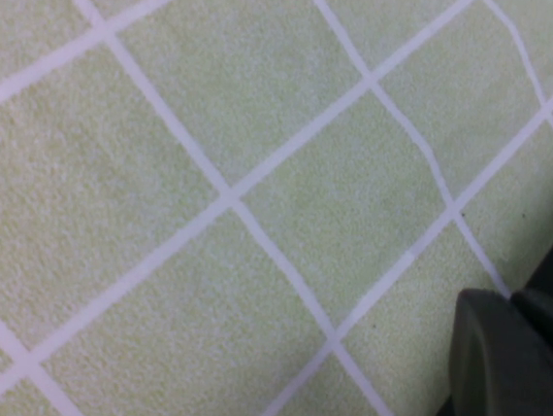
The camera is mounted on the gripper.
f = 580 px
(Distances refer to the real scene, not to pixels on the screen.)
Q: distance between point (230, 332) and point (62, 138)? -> approx 0.048 meters
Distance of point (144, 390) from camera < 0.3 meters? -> yes
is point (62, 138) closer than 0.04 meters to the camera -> no
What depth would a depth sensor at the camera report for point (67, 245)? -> The depth is 0.104 meters.
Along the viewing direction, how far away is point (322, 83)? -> 0.130 meters.
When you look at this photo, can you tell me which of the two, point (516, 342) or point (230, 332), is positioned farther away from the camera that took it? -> Point (230, 332) lies farther out.
